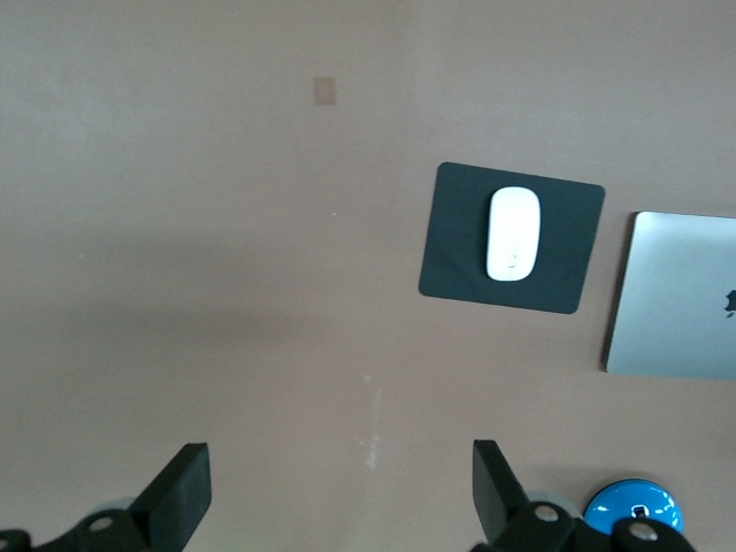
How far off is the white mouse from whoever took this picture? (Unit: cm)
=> Around 51.9 cm
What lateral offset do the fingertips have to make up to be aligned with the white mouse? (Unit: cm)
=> Right: 17.6 cm
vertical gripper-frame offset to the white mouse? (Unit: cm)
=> Up: 10.4 cm
